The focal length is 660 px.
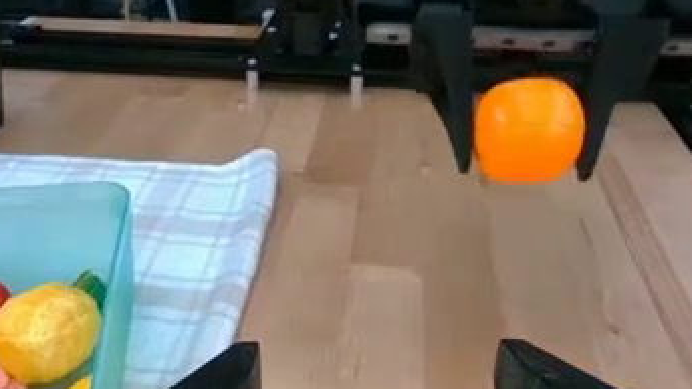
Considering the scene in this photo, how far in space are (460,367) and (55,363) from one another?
0.684 feet

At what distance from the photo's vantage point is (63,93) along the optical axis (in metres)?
0.652

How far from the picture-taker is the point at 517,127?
31.0cm

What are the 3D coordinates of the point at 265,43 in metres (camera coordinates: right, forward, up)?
(-0.088, 0.717, 0.160)

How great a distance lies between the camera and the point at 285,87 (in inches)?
26.81

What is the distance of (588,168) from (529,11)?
0.295ft

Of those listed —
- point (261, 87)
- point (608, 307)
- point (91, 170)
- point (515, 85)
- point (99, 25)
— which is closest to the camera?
point (515, 85)

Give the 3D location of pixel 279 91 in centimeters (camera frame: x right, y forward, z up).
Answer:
(-6.9, 67.5, 10.3)

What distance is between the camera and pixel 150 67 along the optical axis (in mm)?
702

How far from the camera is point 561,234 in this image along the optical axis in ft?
1.532

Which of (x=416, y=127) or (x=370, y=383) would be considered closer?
(x=370, y=383)

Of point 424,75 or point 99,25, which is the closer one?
point 424,75

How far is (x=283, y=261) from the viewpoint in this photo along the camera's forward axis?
426mm

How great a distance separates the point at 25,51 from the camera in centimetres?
71.1

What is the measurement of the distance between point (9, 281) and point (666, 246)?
433mm

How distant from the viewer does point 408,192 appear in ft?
1.669

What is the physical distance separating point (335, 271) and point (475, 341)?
0.101 m

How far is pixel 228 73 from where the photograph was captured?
70.1cm

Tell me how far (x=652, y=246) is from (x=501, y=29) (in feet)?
0.671

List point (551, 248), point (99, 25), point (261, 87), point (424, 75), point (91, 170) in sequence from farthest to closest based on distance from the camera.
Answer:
point (99, 25) > point (261, 87) > point (91, 170) > point (551, 248) > point (424, 75)

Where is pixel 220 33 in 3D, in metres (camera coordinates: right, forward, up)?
(-0.158, 0.832, 0.200)

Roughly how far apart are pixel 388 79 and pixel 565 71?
0.320 m
